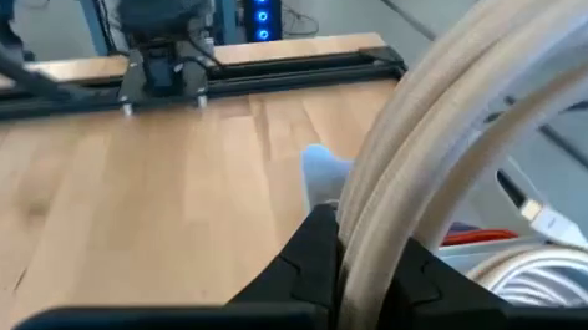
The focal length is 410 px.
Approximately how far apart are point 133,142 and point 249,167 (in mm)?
167

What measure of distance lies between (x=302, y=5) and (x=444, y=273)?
359.7cm

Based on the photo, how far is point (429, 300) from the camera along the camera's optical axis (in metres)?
0.061

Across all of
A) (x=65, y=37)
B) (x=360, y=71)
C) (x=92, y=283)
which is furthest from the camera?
(x=65, y=37)

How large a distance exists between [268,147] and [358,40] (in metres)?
0.357

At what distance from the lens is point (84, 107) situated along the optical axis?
59.6 cm

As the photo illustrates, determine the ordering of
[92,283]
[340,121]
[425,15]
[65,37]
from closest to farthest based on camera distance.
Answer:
1. [92,283]
2. [340,121]
3. [65,37]
4. [425,15]

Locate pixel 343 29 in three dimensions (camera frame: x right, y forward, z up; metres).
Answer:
(0.377, 3.036, 1.032)

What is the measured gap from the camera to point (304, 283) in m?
0.065

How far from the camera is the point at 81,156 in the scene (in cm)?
52.1

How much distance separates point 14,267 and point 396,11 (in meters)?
3.383

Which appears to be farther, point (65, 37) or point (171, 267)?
point (65, 37)

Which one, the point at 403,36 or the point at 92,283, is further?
the point at 403,36

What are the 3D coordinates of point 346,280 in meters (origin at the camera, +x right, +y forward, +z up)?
(0.010, 0.076, -0.022)

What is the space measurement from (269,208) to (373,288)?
0.371 m

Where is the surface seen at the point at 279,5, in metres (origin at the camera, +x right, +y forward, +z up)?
(-0.087, 2.501, 0.996)

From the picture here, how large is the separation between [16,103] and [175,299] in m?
0.425

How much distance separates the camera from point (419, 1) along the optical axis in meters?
3.440

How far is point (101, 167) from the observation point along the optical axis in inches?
19.77

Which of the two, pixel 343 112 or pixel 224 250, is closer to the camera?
pixel 224 250

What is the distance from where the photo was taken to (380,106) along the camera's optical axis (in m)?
0.596

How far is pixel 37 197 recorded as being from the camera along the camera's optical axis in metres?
0.464

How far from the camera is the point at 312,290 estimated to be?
6.3 centimetres
